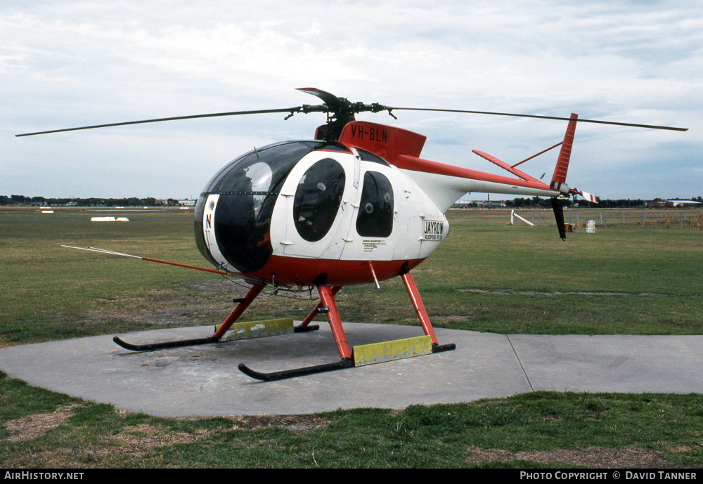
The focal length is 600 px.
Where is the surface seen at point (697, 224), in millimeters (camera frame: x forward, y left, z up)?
(40719, -23665, 1201)

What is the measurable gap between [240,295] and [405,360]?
7.41 metres

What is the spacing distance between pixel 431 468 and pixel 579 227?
4304 centimetres

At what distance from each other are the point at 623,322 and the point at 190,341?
7.30 m

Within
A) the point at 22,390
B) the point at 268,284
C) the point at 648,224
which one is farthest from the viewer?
the point at 648,224

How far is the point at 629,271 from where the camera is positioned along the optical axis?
18.2 m

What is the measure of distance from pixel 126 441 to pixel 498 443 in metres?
2.99

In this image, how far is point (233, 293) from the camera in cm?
1463

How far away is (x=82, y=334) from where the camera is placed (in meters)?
9.57

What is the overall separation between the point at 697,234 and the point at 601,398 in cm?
3376

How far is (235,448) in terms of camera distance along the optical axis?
4668 mm

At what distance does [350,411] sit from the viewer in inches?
219

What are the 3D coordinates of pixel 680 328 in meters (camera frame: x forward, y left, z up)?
(9.68, -5.35, -1.40)

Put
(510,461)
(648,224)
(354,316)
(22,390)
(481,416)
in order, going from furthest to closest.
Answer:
(648,224)
(354,316)
(22,390)
(481,416)
(510,461)

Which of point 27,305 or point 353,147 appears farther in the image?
point 27,305

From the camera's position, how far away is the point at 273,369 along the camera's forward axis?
7328 millimetres

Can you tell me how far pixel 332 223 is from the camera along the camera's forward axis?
7.50 meters

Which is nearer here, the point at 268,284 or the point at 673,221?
the point at 268,284

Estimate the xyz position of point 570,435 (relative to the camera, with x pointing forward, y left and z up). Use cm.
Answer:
(491, -181, -160)

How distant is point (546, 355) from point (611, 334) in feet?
6.32

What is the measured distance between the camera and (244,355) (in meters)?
8.14

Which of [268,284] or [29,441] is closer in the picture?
[29,441]

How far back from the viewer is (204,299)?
13602mm
